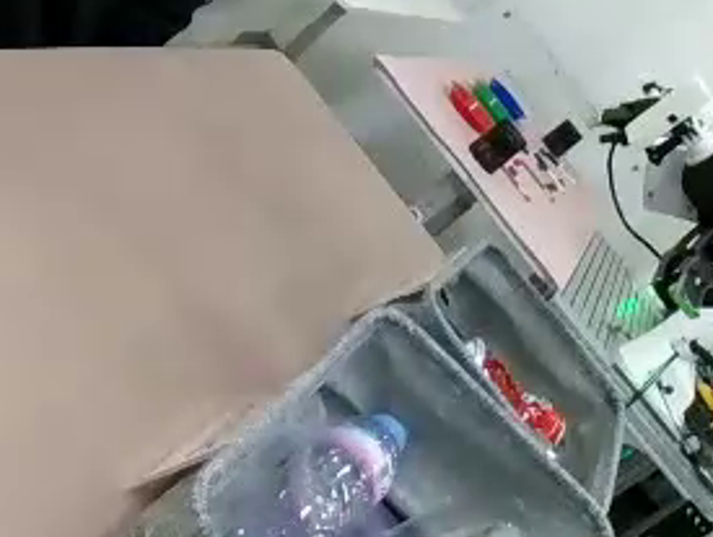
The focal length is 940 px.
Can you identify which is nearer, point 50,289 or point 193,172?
point 50,289

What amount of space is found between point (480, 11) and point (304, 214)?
9.565ft

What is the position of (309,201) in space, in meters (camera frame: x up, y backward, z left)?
(0.061, -0.858, 0.043)

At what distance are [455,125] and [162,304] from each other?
1.469 metres

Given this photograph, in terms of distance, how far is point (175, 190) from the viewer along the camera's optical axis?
2.236 ft

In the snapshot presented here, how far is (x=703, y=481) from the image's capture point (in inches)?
73.04

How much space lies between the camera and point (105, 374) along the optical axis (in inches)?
19.73

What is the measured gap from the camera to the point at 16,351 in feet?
1.505

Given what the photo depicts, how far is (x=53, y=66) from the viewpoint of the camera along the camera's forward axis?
652 mm

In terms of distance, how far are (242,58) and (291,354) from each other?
1.336ft

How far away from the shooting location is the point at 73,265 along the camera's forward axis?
0.539 meters

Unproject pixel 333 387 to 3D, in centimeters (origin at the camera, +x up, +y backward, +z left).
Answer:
(-7.8, -61.7, 1.6)

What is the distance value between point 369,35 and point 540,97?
2.332 ft

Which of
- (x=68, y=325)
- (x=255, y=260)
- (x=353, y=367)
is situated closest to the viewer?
(x=68, y=325)

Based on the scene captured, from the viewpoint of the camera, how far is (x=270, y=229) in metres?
0.760

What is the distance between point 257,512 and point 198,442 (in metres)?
0.052

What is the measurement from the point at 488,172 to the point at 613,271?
68.0cm

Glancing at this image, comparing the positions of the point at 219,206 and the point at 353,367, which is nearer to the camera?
the point at 353,367

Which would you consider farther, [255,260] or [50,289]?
[255,260]

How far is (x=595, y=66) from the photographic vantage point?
339.9cm

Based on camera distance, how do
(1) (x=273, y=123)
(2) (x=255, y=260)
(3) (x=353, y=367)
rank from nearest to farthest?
1. (3) (x=353, y=367)
2. (2) (x=255, y=260)
3. (1) (x=273, y=123)

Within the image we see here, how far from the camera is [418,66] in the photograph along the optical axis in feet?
6.727

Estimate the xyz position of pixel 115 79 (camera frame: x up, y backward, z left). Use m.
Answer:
(0.147, -0.714, 0.191)
